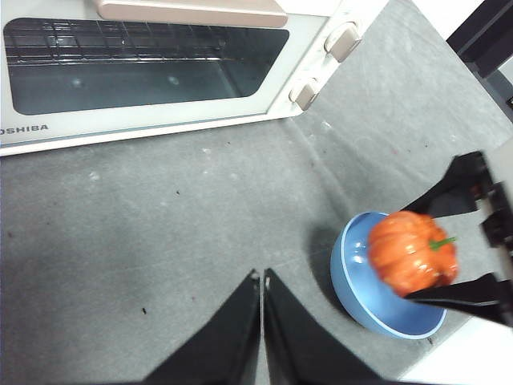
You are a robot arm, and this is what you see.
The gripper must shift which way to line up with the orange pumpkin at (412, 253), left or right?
Right

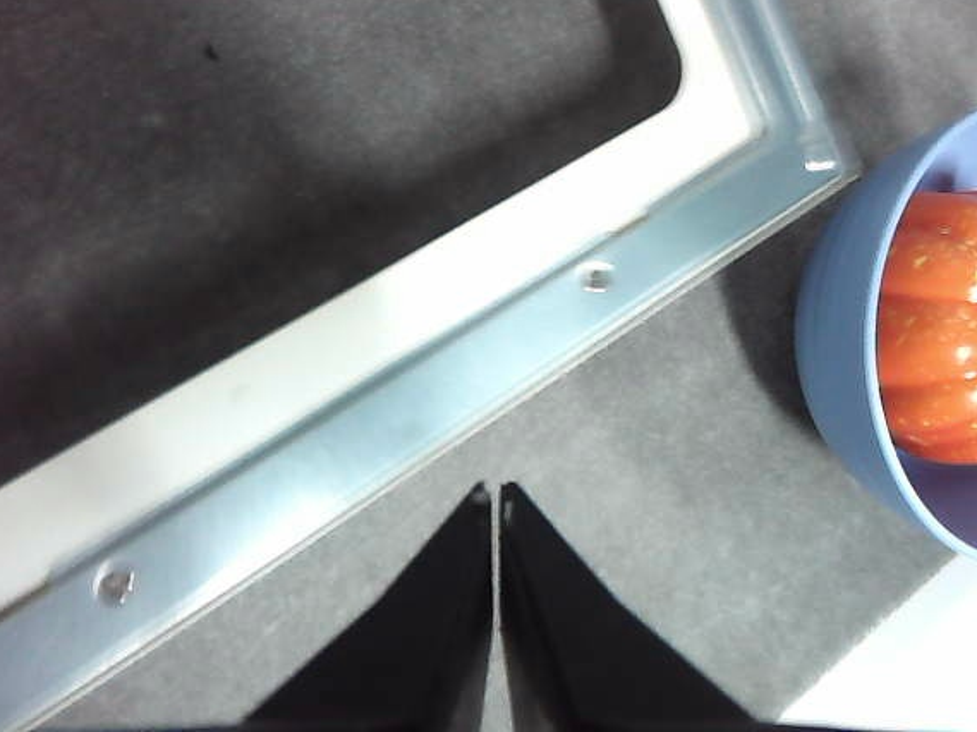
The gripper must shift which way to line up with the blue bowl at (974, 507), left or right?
Right

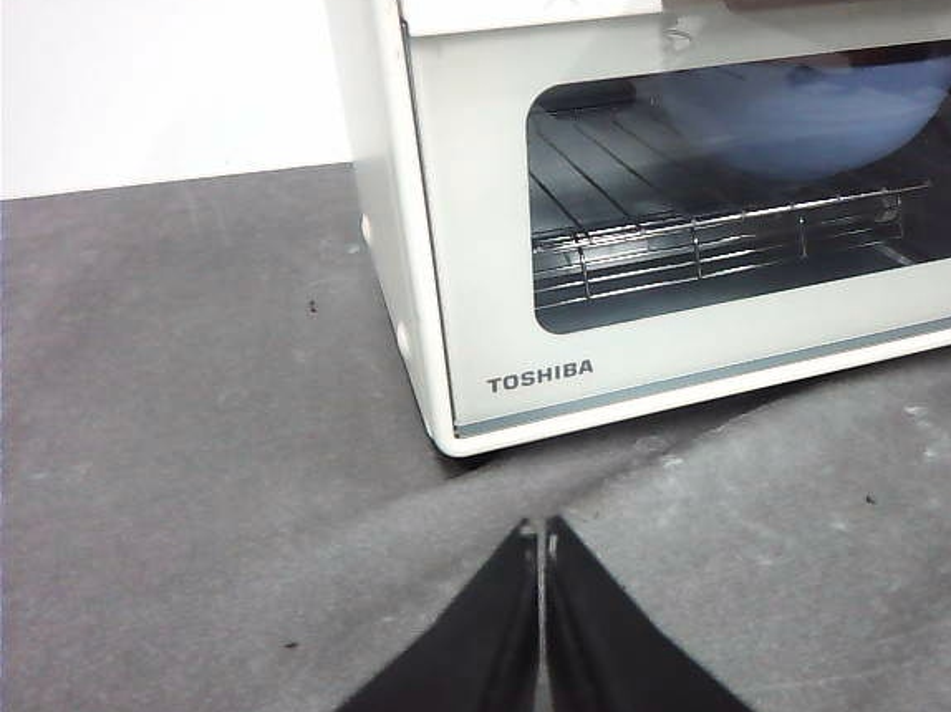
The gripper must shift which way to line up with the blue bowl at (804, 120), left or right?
Right

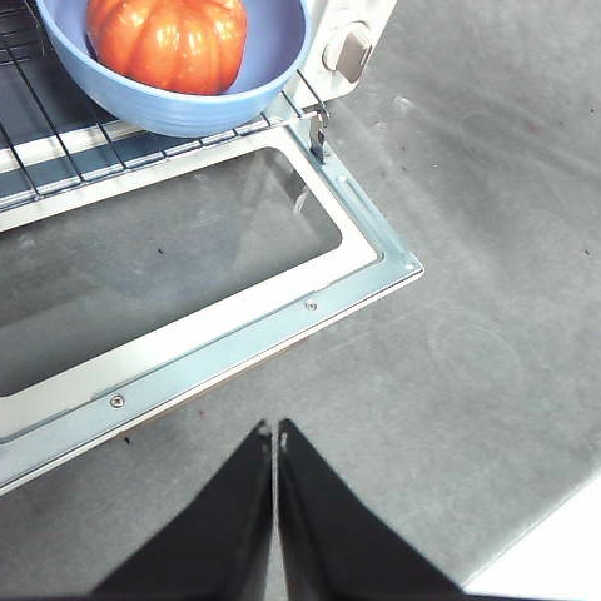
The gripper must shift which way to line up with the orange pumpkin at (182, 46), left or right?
Left

